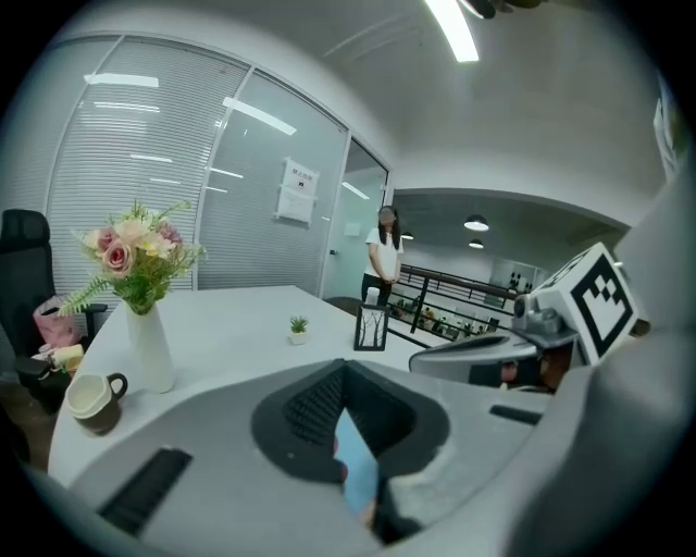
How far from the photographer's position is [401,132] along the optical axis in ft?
6.554

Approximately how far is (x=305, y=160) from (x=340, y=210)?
0.706m

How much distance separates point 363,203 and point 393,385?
2.174 meters

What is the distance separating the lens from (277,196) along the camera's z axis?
3.611 ft

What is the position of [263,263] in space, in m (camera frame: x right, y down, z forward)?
(-0.626, -0.108, 1.169)

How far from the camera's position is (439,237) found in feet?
14.916

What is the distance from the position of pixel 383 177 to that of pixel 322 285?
5.714 feet

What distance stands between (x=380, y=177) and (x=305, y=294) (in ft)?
6.453

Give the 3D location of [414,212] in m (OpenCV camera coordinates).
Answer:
(2.063, -1.964, 4.524)

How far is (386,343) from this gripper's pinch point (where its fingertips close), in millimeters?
527

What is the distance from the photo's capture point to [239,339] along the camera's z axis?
43.4 centimetres

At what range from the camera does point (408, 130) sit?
6.506 feet

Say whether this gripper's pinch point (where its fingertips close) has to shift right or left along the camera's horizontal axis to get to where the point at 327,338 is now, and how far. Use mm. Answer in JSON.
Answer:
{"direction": "left", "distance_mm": 72}

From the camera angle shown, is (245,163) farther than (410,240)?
No

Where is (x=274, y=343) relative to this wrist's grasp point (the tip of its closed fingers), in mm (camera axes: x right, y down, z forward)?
(-228, 148, 353)

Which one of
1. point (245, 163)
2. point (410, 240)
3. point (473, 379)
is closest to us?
point (473, 379)

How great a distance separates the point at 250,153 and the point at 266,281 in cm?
93.6

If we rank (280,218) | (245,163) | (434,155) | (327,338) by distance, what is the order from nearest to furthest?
(327,338) < (245,163) < (280,218) < (434,155)

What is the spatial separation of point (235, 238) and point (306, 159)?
84.9 cm

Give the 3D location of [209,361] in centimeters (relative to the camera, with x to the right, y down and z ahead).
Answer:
(-33.8, 20.8, 31.0)

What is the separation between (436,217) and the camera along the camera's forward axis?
421.7cm

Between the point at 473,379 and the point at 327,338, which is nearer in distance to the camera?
the point at 473,379

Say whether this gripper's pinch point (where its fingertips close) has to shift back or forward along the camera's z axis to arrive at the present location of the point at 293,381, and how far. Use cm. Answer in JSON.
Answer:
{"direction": "back", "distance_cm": 4.1}

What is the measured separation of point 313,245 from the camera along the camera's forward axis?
1474 millimetres

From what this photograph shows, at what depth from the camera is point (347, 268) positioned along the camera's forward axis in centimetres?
222.3

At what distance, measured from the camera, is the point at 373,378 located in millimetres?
77

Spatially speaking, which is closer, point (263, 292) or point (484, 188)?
point (263, 292)
